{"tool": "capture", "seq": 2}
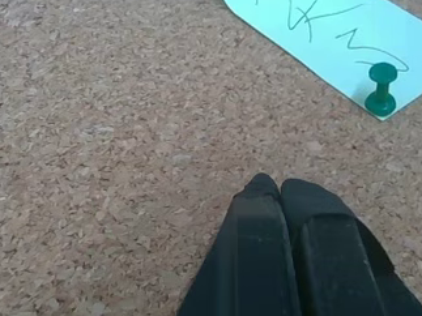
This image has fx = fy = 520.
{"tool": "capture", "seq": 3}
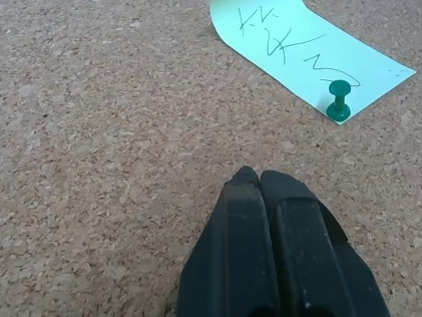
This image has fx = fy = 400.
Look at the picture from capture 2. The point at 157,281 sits 9.7 centimeters from the camera.
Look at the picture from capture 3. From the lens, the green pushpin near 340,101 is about 12.7 centimeters away.
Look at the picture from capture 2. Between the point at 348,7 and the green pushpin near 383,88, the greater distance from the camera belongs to the point at 348,7.
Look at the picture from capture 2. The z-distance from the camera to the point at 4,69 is 13.4 centimeters.
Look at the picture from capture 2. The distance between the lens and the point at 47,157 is 11.5 centimeters.
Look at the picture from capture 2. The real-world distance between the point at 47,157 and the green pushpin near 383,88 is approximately 8.2 centimeters.
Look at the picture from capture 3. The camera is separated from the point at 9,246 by 9.5 centimeters.
